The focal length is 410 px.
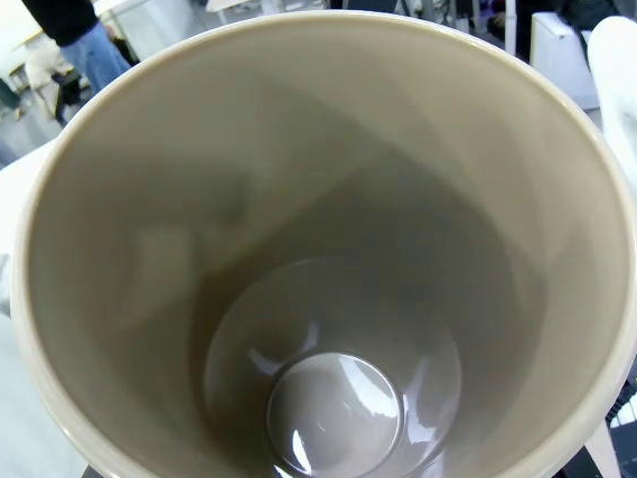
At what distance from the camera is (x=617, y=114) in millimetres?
408

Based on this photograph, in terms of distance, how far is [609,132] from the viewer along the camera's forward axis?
0.436 metres

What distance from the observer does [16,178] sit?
1.042 metres

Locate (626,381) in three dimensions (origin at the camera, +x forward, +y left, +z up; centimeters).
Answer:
(44.3, -44.8, -20.6)

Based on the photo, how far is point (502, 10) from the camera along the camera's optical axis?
6.912 feet

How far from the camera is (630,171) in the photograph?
419 millimetres

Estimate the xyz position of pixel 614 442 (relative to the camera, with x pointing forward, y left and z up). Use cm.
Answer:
(41.4, -42.2, -28.9)

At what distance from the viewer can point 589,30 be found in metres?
1.434

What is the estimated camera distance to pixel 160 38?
3.483 meters

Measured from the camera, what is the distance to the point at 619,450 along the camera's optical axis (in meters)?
0.405

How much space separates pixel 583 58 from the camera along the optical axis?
5.077 ft
